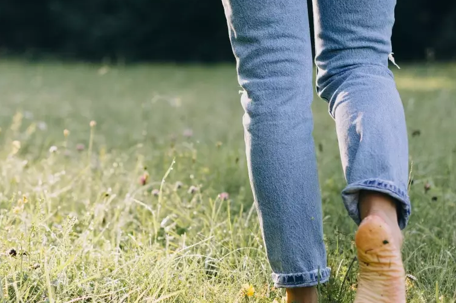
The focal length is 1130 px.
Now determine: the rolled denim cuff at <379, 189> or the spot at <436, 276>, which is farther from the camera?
spot at <436, 276>

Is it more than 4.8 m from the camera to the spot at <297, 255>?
No.

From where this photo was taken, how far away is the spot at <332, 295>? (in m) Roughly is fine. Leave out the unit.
2.2

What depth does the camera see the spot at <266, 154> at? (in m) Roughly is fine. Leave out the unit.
2.0

